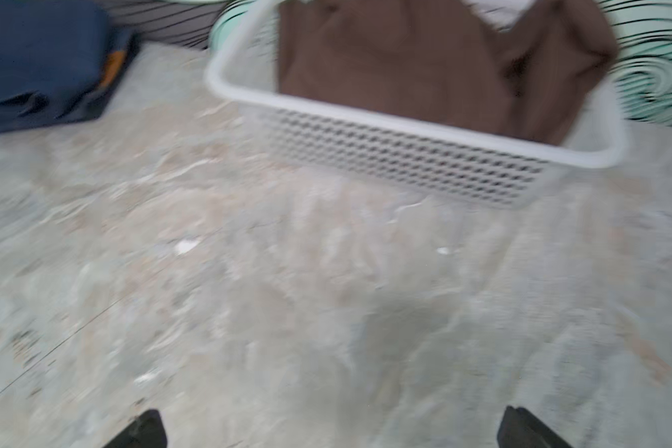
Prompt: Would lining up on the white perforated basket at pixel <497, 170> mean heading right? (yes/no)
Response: Yes.

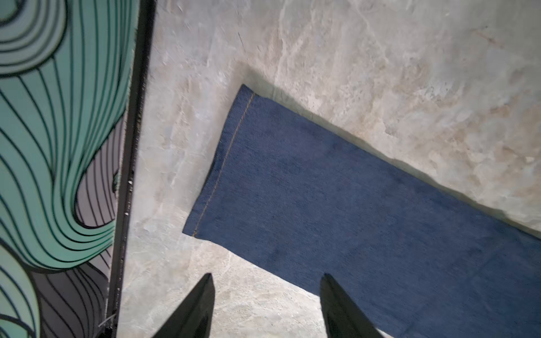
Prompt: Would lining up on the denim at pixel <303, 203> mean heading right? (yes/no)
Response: Yes.

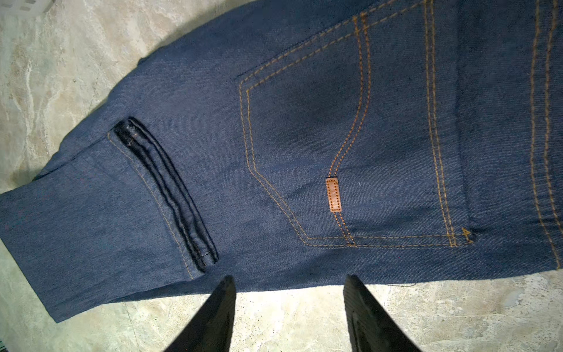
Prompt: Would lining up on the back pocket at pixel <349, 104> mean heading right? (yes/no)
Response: Yes.

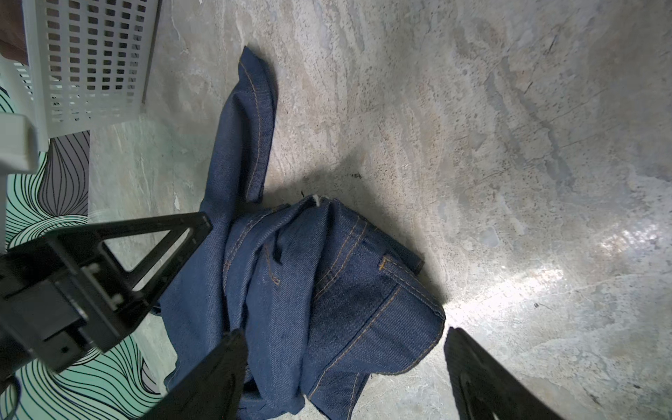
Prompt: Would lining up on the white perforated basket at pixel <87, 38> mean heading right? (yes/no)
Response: No.

